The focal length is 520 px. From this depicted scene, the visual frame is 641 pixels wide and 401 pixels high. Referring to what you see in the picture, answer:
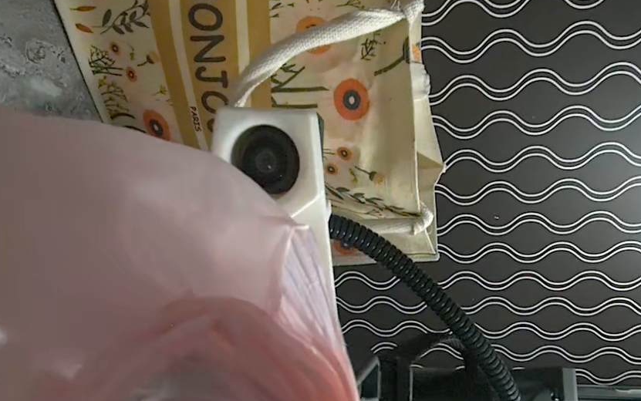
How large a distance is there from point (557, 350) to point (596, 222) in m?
0.203

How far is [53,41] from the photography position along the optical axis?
454 mm

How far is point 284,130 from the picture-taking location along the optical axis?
0.553 feet

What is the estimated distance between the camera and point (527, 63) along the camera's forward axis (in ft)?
1.903

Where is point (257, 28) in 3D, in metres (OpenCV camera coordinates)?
(-0.049, -0.124, 0.429)

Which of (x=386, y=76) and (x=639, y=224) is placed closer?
(x=386, y=76)

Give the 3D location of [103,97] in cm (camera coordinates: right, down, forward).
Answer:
(-20.0, -8.6, 50.4)

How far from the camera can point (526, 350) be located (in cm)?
73.6

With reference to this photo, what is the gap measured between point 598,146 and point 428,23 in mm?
236

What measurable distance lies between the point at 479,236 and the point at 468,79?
19.2cm

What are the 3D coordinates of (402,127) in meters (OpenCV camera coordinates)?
(0.064, -0.051, 0.408)

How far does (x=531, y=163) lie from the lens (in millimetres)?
620

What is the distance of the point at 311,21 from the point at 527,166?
0.338 m

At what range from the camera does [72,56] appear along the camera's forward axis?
0.472 m

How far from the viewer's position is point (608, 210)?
2.036 ft

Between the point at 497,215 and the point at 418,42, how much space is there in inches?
12.81

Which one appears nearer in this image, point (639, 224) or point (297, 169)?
point (297, 169)

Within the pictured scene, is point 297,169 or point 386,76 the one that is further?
point 386,76

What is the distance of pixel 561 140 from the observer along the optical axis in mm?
602

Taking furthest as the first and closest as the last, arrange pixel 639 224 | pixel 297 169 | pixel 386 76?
pixel 639 224 → pixel 386 76 → pixel 297 169

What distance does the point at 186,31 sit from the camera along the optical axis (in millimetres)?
435

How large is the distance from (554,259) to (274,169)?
1.957ft

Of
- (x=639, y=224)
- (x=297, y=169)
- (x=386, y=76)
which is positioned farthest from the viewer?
(x=639, y=224)
